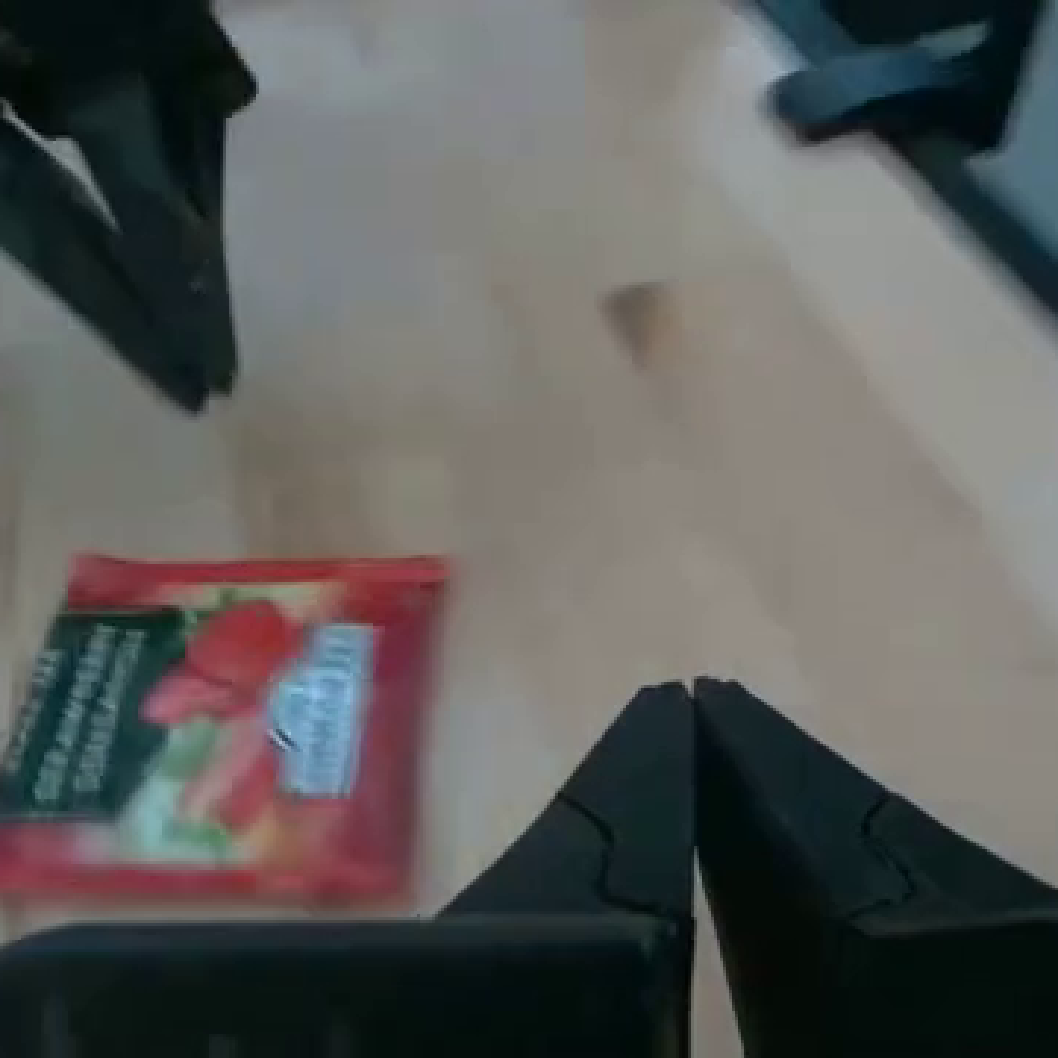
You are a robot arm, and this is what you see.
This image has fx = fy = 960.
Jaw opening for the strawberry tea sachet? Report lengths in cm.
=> About 7.7cm
